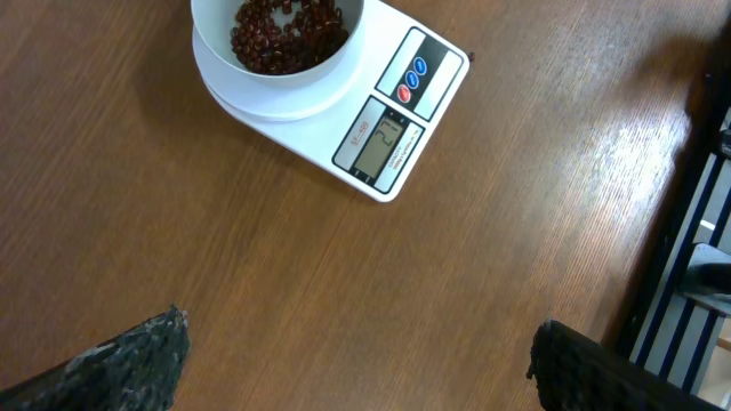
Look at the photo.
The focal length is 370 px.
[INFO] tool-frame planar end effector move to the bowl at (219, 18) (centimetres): left 11.2, up 7.7
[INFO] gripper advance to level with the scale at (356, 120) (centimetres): 24.2
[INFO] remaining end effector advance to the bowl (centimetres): 24.6
